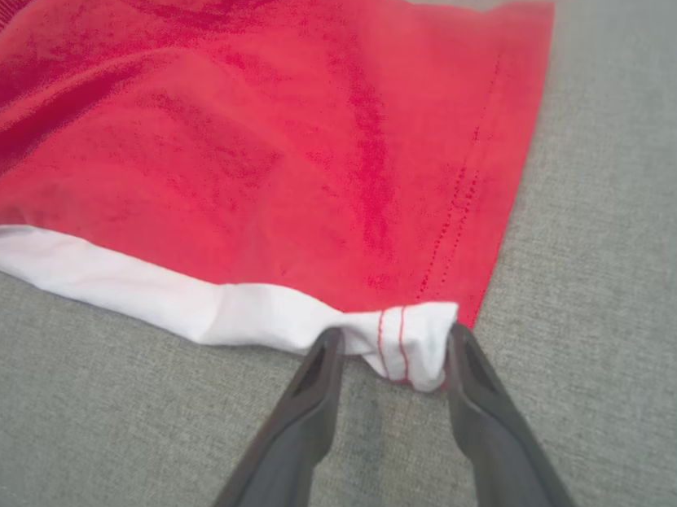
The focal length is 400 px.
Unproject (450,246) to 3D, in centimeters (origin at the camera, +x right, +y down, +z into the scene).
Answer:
(3.3, -0.2, 11.8)

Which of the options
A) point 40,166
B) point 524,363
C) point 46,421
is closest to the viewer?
point 524,363

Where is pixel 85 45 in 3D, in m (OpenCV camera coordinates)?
(-0.110, -0.090, 0.198)

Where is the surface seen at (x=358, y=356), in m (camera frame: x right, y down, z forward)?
(0.006, 0.030, 0.116)

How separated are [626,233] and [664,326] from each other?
0.094ft

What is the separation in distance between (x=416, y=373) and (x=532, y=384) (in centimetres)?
3.0

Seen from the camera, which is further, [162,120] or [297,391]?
[162,120]

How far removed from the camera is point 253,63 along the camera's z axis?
0.620ft

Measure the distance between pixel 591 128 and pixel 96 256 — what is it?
180 millimetres

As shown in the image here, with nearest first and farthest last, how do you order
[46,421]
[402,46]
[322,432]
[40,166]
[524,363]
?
[322,432], [524,363], [46,421], [402,46], [40,166]

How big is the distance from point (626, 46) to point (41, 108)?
23.4cm

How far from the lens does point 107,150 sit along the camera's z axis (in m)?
0.178

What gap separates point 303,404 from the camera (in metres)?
0.080

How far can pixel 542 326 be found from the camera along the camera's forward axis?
10.3cm

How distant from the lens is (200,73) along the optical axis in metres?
0.181

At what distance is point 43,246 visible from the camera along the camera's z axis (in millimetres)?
172

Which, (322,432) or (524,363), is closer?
(322,432)

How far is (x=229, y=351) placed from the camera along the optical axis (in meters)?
0.129

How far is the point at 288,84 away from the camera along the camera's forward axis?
0.177 metres

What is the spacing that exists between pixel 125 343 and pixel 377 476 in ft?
0.315

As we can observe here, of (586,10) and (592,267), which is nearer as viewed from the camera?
(592,267)

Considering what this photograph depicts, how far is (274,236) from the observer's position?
13.4 centimetres

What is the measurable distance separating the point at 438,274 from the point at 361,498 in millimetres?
64
